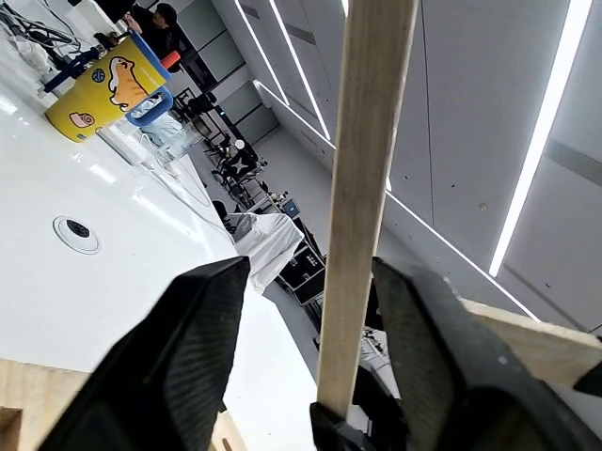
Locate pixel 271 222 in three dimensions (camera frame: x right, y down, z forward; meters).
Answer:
(-0.206, -0.137, 1.621)

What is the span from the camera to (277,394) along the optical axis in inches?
21.23

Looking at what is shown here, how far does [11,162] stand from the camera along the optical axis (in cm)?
33.5

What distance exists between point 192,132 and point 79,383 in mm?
865

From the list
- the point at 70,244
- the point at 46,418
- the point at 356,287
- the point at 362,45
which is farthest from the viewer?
the point at 70,244

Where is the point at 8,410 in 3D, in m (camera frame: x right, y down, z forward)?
(-0.179, 0.098, 0.165)

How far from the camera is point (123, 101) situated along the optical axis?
1.641ft

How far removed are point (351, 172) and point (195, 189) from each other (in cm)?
103.6

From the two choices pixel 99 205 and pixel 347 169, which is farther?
pixel 99 205

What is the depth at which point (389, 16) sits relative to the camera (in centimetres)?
8.2

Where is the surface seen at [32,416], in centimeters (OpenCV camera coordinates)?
(-17.3, 10.7, 17.5)

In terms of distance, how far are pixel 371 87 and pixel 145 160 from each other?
80.9 centimetres

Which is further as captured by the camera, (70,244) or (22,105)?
(22,105)

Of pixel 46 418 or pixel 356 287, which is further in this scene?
pixel 46 418

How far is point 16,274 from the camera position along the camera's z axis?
0.828 feet

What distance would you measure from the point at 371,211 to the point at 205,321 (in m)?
0.063

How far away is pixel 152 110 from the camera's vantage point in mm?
582

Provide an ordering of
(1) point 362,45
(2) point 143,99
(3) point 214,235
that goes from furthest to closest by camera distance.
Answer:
(3) point 214,235 → (2) point 143,99 → (1) point 362,45

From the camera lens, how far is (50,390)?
194mm

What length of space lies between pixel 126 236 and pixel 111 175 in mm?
182

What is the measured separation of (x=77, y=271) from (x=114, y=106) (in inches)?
13.25

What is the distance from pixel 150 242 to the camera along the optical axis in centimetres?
49.6

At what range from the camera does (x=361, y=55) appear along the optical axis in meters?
0.087
